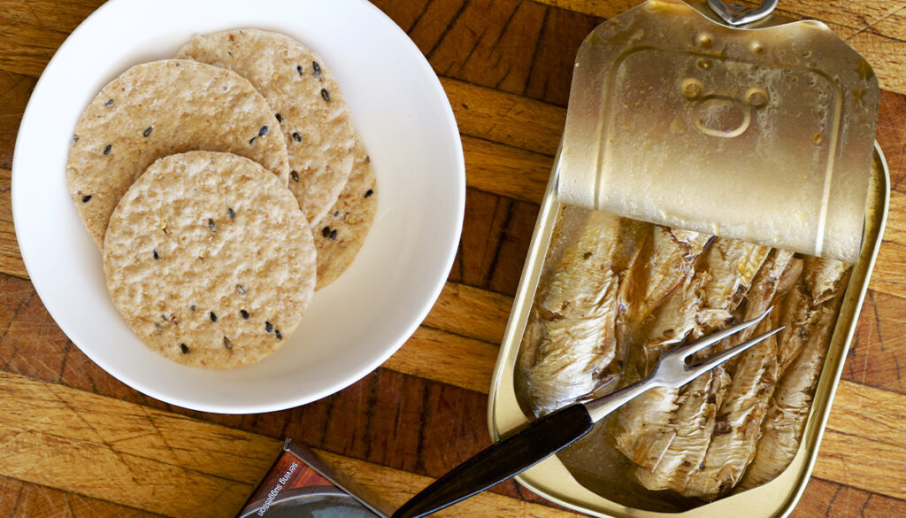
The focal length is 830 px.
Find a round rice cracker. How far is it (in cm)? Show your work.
Pixel: (164, 131)
Edges: (66, 167), (262, 96)
Size in the image = √((262 - 66)² + (167 - 96)²) = 208 px
True size ≈ 5.0 cm
Depth = focal length · true size / size in the image = 830 · 5.0 / 208 = 20.0 cm
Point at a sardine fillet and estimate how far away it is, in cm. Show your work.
Pixel: (706, 390)
Edges: (658, 488), (742, 243)
Size in the image = √((742 - 658)² + (488 - 243)²) = 259 px
True size ≈ 6.6 cm
Depth = focal length · true size / size in the image = 830 · 6.6 / 259 = 21.2 cm
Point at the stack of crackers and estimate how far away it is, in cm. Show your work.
Pixel: (221, 192)
Edges: (194, 364), (251, 29)
Size in the image = √((251 - 194)² + (364 - 29)²) = 340 px
True size ≈ 8.3 cm
Depth = focal length · true size / size in the image = 830 · 8.3 / 340 = 20.3 cm
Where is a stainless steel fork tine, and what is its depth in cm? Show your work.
Pixel: (715, 337)
Edges: (663, 355), (772, 308)
Size in the image = √((772 - 663)² + (355 - 308)²) = 119 px
True size ≈ 3.0 cm
Depth = focal length · true size / size in the image = 830 · 3.0 / 119 = 20.9 cm
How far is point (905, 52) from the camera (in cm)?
22.3
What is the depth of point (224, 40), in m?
0.207
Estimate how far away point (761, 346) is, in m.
0.214
